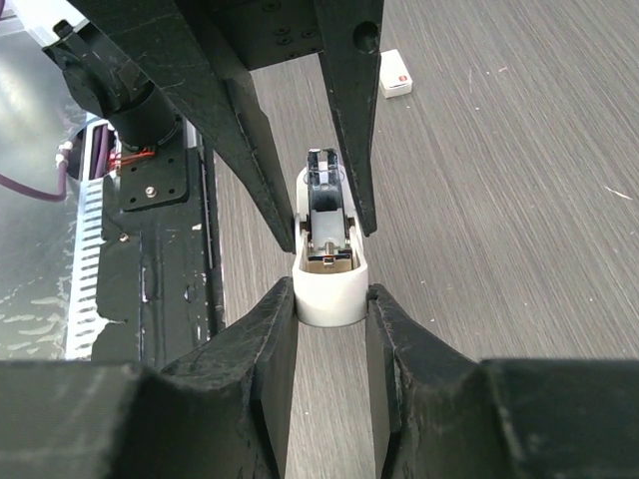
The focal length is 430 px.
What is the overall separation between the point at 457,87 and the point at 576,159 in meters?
0.147

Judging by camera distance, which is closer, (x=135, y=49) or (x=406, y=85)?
(x=135, y=49)

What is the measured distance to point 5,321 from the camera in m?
0.405

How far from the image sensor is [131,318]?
0.389 m

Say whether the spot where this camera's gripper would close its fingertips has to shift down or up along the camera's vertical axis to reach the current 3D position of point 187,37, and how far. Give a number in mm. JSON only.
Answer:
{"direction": "up", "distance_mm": 70}

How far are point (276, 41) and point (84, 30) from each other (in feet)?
0.867

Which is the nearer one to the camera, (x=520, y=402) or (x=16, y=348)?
(x=520, y=402)

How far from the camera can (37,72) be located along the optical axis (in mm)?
574

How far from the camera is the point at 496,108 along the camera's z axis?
17.65 inches

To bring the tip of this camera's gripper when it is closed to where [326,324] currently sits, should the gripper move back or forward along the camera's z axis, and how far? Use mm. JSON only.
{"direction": "back", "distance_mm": 26}

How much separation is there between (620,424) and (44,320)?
46.2 cm

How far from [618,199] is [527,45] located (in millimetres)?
218

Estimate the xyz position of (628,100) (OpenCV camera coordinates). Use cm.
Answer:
(32.3, -14.5, 43.1)

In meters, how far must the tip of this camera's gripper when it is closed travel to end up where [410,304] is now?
0.228

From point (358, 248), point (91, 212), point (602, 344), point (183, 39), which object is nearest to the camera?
point (183, 39)

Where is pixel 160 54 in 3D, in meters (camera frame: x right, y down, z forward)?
(-0.043, -0.050, 0.118)

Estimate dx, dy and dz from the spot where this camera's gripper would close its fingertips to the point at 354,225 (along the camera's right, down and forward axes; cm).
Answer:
(1.0, -2.3, 1.9)

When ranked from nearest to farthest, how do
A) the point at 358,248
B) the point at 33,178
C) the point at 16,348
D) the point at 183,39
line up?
the point at 183,39
the point at 358,248
the point at 16,348
the point at 33,178

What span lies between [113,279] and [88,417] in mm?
417

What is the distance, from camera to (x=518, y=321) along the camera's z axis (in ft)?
1.125

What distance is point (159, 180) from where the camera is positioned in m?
0.452

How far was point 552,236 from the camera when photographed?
1.224 ft

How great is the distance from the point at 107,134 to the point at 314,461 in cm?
41.7

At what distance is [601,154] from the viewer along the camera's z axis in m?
0.405

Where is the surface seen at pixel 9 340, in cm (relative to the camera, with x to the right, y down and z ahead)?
(-27.6, 9.0, 39.6)

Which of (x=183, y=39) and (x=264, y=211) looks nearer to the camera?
(x=183, y=39)

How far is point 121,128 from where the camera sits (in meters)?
0.441
